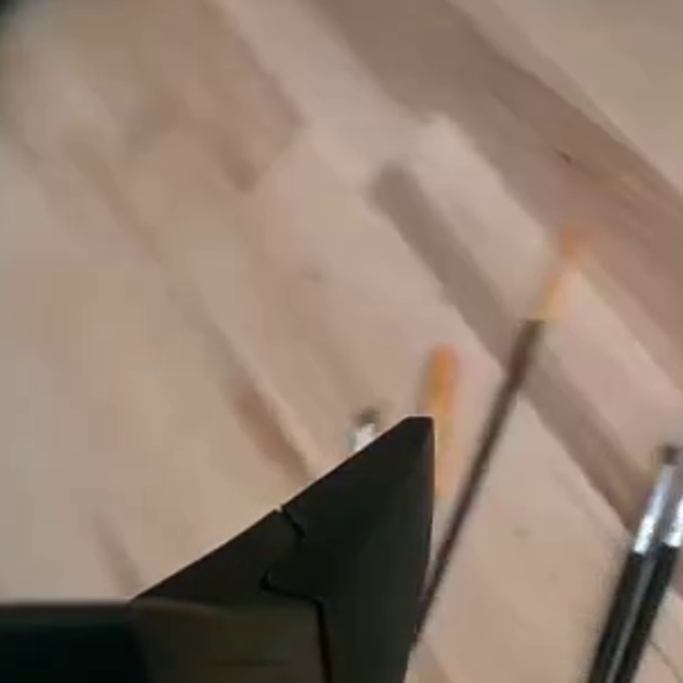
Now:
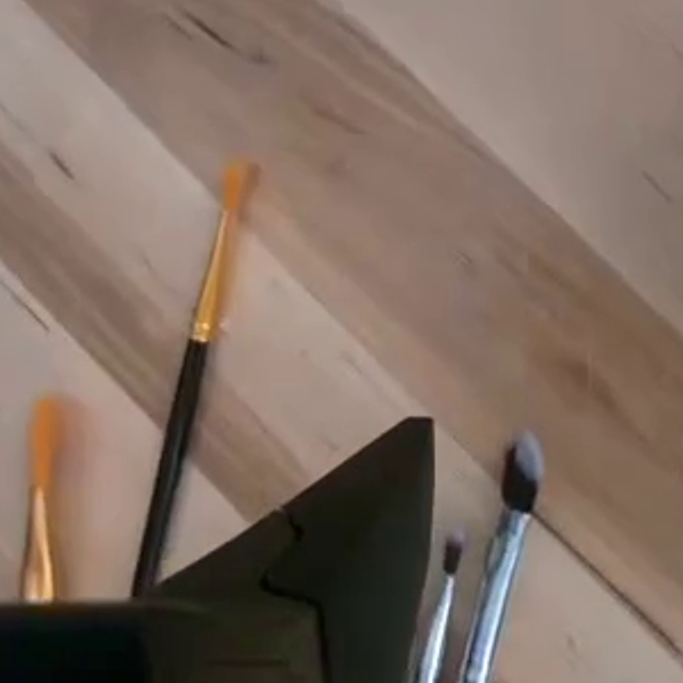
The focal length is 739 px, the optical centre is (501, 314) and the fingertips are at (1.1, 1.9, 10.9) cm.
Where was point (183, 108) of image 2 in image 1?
[542, 194]
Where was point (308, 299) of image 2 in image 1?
[603, 305]
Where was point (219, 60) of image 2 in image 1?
[566, 171]
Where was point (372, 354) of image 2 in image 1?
[636, 338]
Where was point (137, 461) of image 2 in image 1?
[486, 389]
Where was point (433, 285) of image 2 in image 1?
[678, 302]
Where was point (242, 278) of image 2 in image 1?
[566, 292]
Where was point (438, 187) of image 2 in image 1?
out of view
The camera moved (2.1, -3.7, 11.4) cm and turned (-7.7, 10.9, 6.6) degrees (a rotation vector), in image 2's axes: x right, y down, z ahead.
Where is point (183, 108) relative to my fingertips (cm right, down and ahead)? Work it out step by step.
Match in image 1: (542, 194)
Lens distortion: small
Without the rotation = (542, 194) rotated by (7.7, -10.9, -6.6) degrees = (379, 92)
Shift in x = 379 - 183 = 196 px
Pixels from centre = 379 - 501 = -122 px
Depth = (focal length × move right - pixels from centre × move ahead) / shift = (739 × 2.1 - (-122) × 11.4) / 196 = (1551.9 - (-1390.8)) / 196 = 2942.7 / 196 = 15.0 cm
Right of the camera = (x - centre x) × depth / focal length = (183 - 501) × 15.0 / 739 = -6.5 cm
Down from the camera = (y - centre y) × depth / focal length = (108 - 314) × 15.0 / 739 = -4.2 cm
Offset = (right, down, depth) - fingertips = (-6.5, -4.2, 15.0) - (1.1, 1.9, 10.9) = (-7.6, -6.1, 4.1) cm
Between the fingers? no
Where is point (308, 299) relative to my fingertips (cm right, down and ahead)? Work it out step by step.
Match in image 1: (603, 305)
Lens distortion: small
Without the rotation = (603, 305) rotated by (7.7, -10.9, -6.6) degrees = (455, 202)
Shift in x = 455 - 308 = 147 px
Pixels from centre = 455 - 501 = -46 px
Depth = (focal length × move right - pixels from centre × move ahead) / shift = (739 × 2.1 - (-46) × 11.4) / 147 = (1551.9 - (-524.4)) / 147 = 2076.3 / 147 = 14.1 cm
Right of the camera = (x - centre x) × depth / focal length = (308 - 501) × 14.1 / 739 = -3.7 cm
Down from the camera = (y - centre y) × depth / focal length = (299 - 314) × 14.1 / 739 = -0.3 cm
Offset = (right, down, depth) - fingertips = (-3.7, -0.3, 14.1) - (1.1, 1.9, 10.9) = (-4.8, -2.2, 3.2) cm
Between the fingers? no
